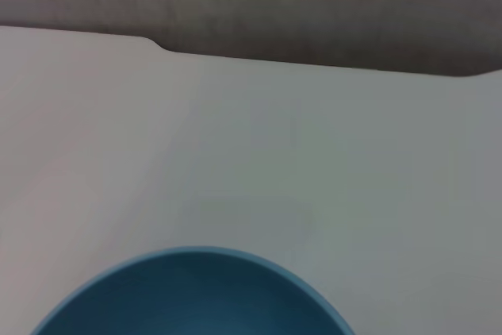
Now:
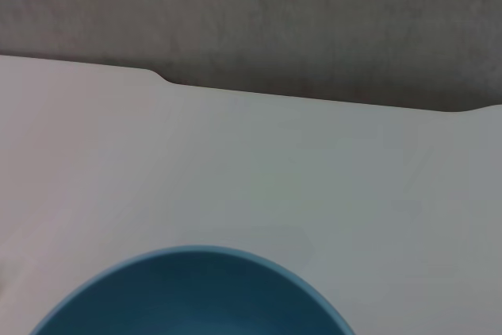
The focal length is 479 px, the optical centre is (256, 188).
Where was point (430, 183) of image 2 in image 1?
[436, 149]
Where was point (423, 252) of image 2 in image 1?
[428, 221]
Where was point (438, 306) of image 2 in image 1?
[444, 276]
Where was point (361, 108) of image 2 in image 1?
[365, 72]
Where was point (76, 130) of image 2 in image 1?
[71, 101]
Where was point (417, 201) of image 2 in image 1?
[423, 168]
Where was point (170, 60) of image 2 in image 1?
[167, 27]
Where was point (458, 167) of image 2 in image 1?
[466, 132]
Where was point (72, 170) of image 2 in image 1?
[67, 142]
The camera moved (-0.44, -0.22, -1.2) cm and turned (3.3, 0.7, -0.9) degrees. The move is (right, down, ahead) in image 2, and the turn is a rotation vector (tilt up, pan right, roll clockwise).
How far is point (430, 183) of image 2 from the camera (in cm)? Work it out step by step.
Same point in image 1: (436, 149)
Lens distortion: small
Without the rotation = (436, 149) rotated by (-3.3, -0.7, 0.9) degrees = (429, 180)
Parallax in y = 180 - 183 = -3 px, too small to triangulate
Depth by eye ≈ 40.3 cm
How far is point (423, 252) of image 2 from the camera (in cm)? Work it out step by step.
Same point in image 1: (428, 221)
Lens distortion: small
Without the rotation = (428, 221) rotated by (-3.3, -0.7, 0.9) degrees = (422, 251)
Parallax in x = 422 - 423 = -1 px, too small to triangulate
Depth by eye ≈ 35.7 cm
